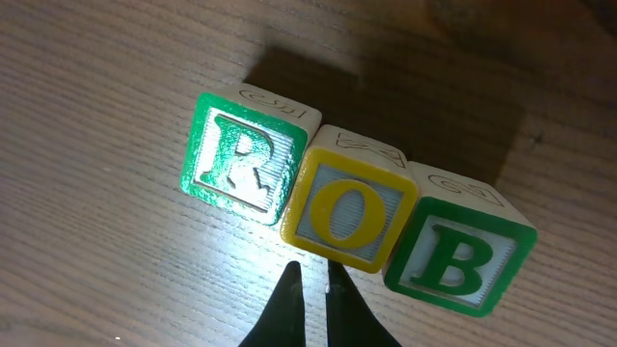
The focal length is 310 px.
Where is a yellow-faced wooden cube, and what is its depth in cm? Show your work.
Position in the image: (354, 196)
Endpoints: (296, 179), (407, 219)
Span in pixels = √((407 − 296)² + (219 − 179)²) = 118 px
Physical span ≈ 3.0 cm
Depth = focal length × physical span / span in pixels = 310 × 3.0 / 118 = 7.9 cm
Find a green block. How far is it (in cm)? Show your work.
Position in the image: (254, 128)
Endpoints: (191, 129), (297, 170)
Span in pixels = √((297 − 191)² + (170 − 129)²) = 114 px
Physical span ≈ 3.0 cm
Depth = focal length × physical span / span in pixels = 310 × 3.0 / 114 = 8.2 cm
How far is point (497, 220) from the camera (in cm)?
7.6
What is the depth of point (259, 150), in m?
0.08
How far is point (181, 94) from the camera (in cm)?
11.1
